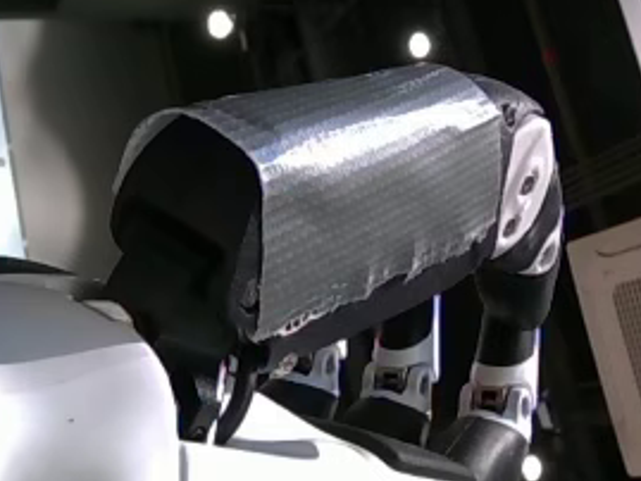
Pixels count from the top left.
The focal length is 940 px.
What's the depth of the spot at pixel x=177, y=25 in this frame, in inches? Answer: Approximately 215 inches.
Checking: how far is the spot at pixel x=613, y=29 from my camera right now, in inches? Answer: The depth is 140 inches.
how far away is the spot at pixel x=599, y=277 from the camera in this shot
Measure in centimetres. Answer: The spot at pixel x=599, y=277 sits about 329 centimetres away.
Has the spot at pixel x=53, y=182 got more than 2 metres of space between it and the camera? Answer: yes
